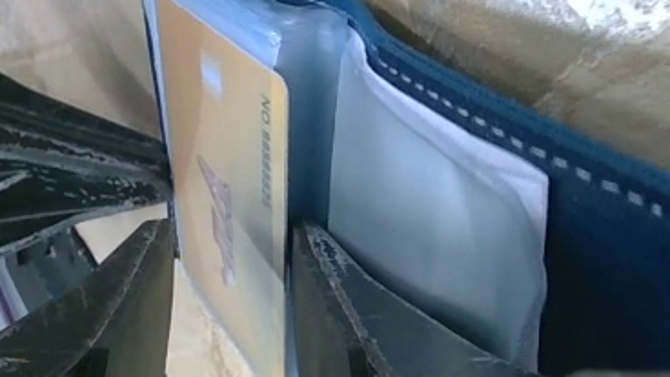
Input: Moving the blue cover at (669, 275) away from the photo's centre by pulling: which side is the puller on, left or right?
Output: right
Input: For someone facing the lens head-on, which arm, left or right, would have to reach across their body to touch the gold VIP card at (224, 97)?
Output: left
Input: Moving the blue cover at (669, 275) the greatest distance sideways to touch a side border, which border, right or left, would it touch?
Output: left
